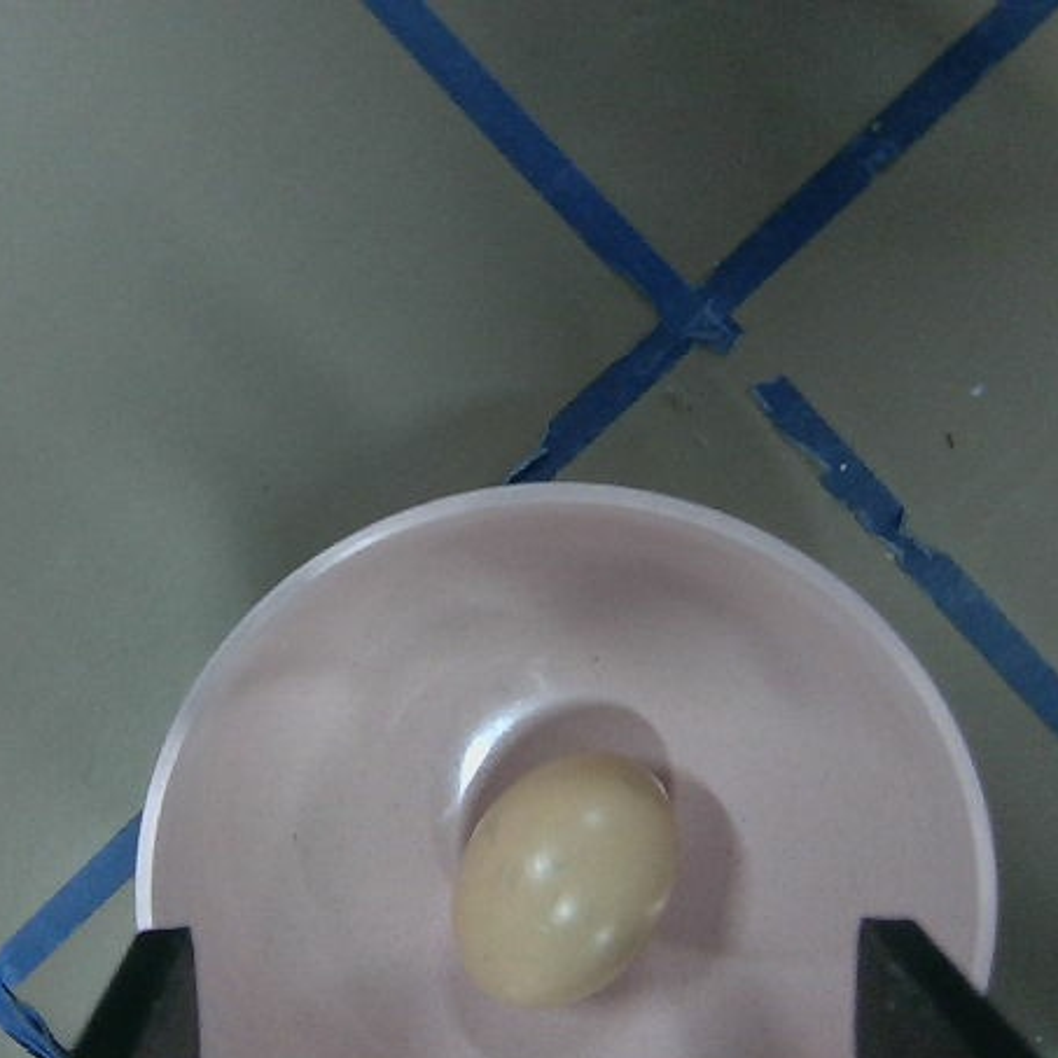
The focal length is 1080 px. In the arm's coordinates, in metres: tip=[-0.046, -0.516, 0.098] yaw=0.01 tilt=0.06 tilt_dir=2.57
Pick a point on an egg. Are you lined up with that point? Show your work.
Egg: pixel (564, 881)
Spot straight below the gripper: (513, 815)
Offset right in the picture ≈ 0.011 m
Offset up in the picture ≈ -0.012 m
Picture right, in the arm's axes = (cos(yaw), sin(yaw)) = (cos(0.01), sin(0.01)) = (1.000, 0.010)
Picture up, in the arm's axes = (-sin(yaw), cos(yaw)) = (-0.010, 1.000)
Move = offset right × picture right + offset up × picture up = 0.011 × (1.000, 0.010) + (-0.012) × (-0.010, 1.000) = (0.011, -0.012) m
New position = tip + move = (-0.046, -0.516) + (0.011, -0.012) = (-0.035, -0.528) m
Distance to move = √(0.011² + (-0.012)²) = 0.016 m
Lined up (within 0.02 m)? 0.016 < 0.02, so yes
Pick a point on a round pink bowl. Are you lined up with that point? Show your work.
Round pink bowl: pixel (491, 631)
Spot straight below the gripper: (513, 815)
Offset right in the picture ≈ -0.004 m
Offset up in the picture ≈ 0.036 m
Picture right, in the arm's axes = (cos(yaw), sin(yaw)) = (cos(0.01), sin(0.01)) = (1.000, 0.010)
Picture up, in the arm's axes = (-sin(yaw), cos(yaw)) = (-0.010, 1.000)
Move = offset right × picture right + offset up × picture up = -0.004 × (1.000, 0.010) + 0.036 × (-0.010, 1.000) = (-0.004, 0.036) m
New position = tip + move = (-0.046, -0.516) + (-0.004, 0.036) = (-0.050, -0.480) m
Distance to move = √((-0.004)² + 0.036²) = 0.036 m
Lined up (within 0.02 m)? 0.036 ≥ 0.02, so no
